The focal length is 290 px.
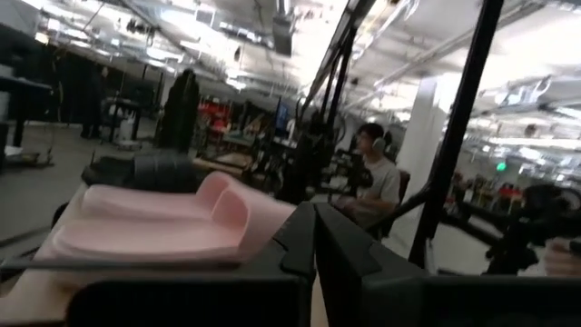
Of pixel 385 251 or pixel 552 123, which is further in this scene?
pixel 552 123

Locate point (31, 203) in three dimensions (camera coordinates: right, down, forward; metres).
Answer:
(-2.424, 0.341, 2.702)

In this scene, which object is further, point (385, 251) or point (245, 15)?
point (245, 15)

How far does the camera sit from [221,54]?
5.610 metres

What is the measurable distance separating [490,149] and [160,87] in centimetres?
623.4

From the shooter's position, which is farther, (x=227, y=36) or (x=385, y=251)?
(x=227, y=36)

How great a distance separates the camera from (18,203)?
264.3 centimetres

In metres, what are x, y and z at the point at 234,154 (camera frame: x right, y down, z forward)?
(-0.506, -0.100, 2.583)

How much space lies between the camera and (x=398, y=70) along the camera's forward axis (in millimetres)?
5251

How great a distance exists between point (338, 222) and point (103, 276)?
18.1 cm

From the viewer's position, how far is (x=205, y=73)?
5768 mm

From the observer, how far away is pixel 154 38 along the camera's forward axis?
5.511 metres

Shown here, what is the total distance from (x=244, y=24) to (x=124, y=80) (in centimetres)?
246.2

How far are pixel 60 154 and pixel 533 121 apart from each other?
7.573m

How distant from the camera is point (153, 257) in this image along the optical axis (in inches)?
7.97

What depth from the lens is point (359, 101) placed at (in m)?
5.715

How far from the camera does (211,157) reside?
2.187 m

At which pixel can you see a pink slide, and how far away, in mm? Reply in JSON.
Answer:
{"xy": [163, 222], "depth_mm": 282}
